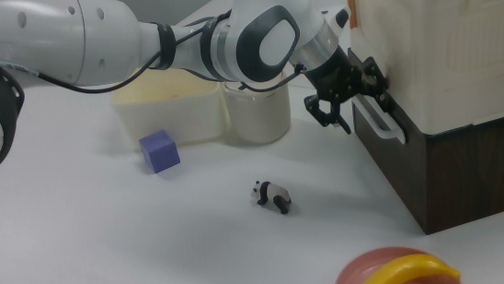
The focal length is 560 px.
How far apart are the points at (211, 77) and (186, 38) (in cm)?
7.2
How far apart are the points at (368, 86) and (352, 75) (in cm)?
4.6
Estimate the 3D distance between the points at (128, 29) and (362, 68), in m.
0.42
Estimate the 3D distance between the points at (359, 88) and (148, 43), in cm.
35.4
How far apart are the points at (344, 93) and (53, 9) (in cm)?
49.6
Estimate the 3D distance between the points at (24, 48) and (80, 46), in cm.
5.5
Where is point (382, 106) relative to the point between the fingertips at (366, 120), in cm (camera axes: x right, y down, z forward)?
2.4, -2.4, -2.7
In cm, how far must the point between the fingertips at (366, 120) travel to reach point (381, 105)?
4.4
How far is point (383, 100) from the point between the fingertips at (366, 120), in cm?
5.1
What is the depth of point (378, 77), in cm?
93.3
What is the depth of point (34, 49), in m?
0.57
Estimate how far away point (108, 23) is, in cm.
61.6
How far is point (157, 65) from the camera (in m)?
0.80
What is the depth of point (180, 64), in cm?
82.7
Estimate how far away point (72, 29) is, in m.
0.59
